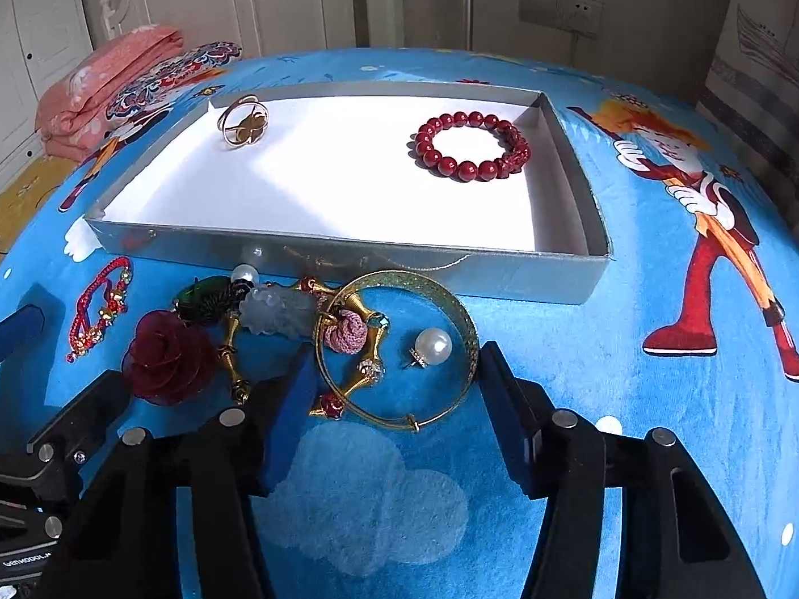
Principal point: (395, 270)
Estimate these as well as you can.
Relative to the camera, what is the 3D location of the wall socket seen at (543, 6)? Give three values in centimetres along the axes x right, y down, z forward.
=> [29.6, -53.3, 53.0]
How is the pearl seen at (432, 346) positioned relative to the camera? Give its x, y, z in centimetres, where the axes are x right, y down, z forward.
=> [1.2, 2.9, 12.3]
